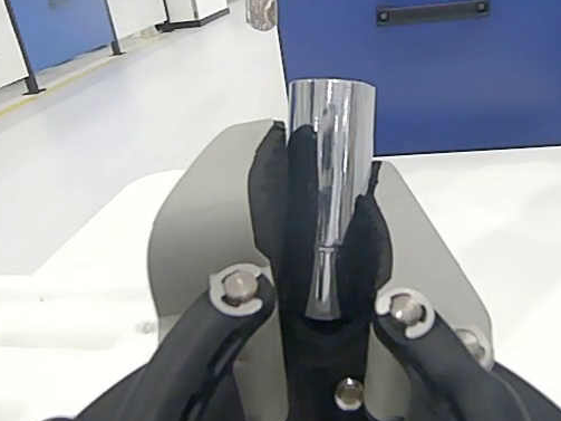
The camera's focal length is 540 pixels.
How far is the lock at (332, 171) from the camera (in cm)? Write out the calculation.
True span ≈ 4.9 cm
Edges: (332, 78), (332, 317)
Span in pixels = 317 - 78 = 239 px
Depth = focal length × true span / span in pixels = 540 × 4.9 / 239 = 11.1 cm
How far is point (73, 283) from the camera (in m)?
0.401
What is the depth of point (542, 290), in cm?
39.6
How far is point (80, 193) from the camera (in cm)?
226.5
